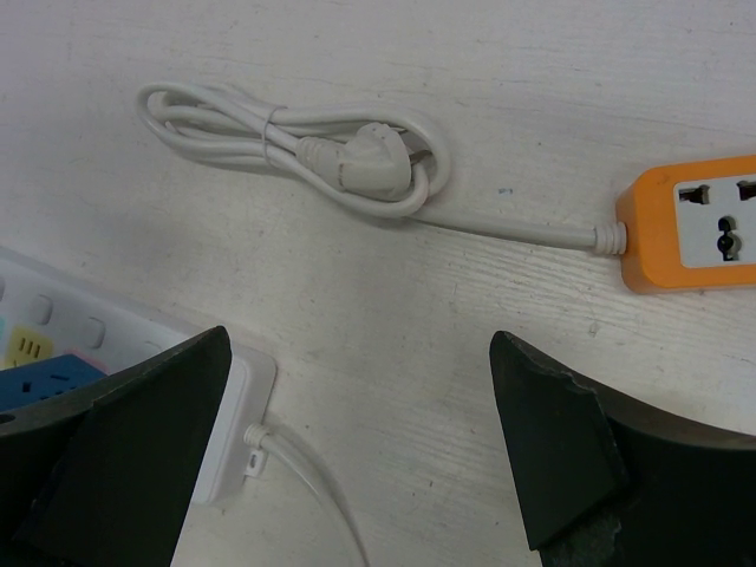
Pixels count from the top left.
### If the camera's near clipping plane were pushed steadily outward, which of the white power strip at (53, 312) or the orange socket block at (655, 266) would get clipped first?
the orange socket block

### Suppose a check flags an error unless the white power strip sits right of the gripper from the camera's view. Would the check pass?
no

### Of the orange socket block at (655, 266) and the white power strip, how many sit further right in the photo than the white power strip: none or one?
one

### For an observer way out past the white power strip and the orange socket block at (655, 266), facing the camera, which would be the foreground object, the orange socket block at (655, 266) or the white power strip?
the white power strip

